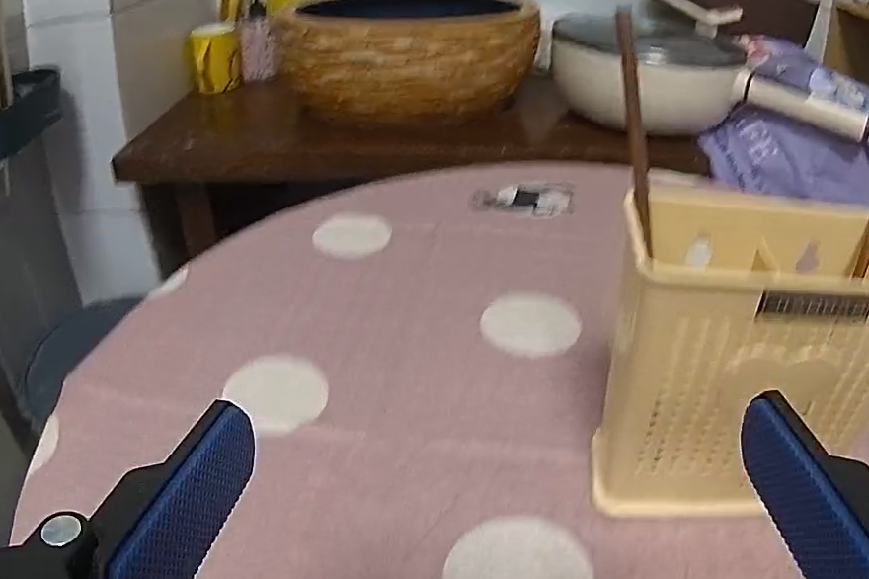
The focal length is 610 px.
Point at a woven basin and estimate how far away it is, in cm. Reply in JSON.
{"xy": [361, 58], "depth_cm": 70.3}
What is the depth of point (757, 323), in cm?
22.3
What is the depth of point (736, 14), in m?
0.787
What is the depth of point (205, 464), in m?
0.085
